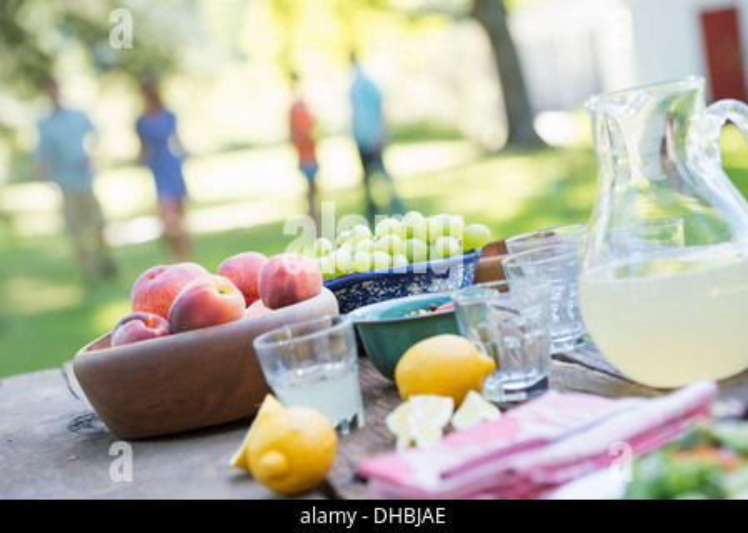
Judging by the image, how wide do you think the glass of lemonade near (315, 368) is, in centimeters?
8.5
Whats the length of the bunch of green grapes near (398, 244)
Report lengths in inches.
7.2
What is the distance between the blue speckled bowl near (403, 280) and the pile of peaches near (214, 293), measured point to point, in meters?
0.242
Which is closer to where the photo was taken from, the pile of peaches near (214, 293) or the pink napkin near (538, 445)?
pink napkin
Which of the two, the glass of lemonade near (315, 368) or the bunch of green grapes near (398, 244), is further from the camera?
bunch of green grapes
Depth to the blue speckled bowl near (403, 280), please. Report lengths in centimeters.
150.7
